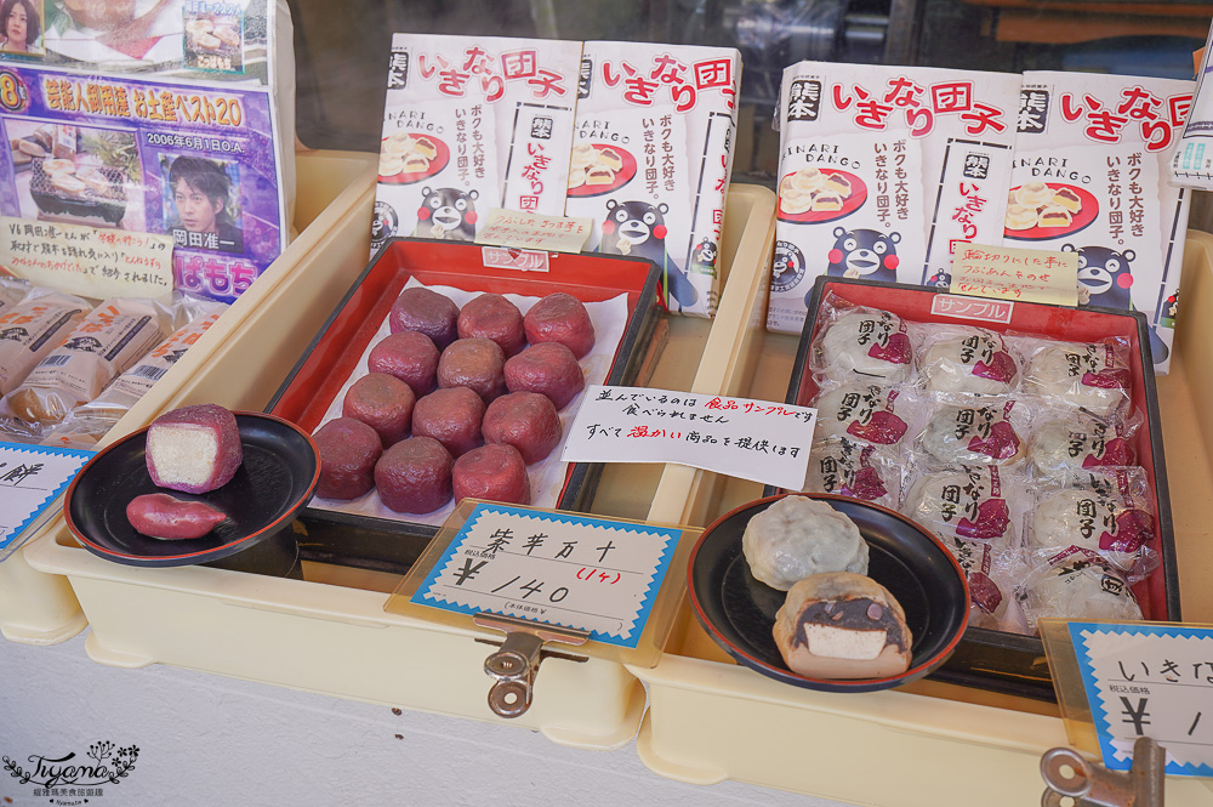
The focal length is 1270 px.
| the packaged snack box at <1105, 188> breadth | 117 millimeters |
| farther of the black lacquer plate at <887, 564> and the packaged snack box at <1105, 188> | The packaged snack box |
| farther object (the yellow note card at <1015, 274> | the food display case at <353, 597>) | The yellow note card |
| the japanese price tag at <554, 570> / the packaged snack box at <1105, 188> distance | 514 millimeters |
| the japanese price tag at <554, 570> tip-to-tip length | 120 millimeters |
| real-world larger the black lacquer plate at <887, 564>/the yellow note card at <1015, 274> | The black lacquer plate |
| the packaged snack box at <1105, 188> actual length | 220 millimeters |
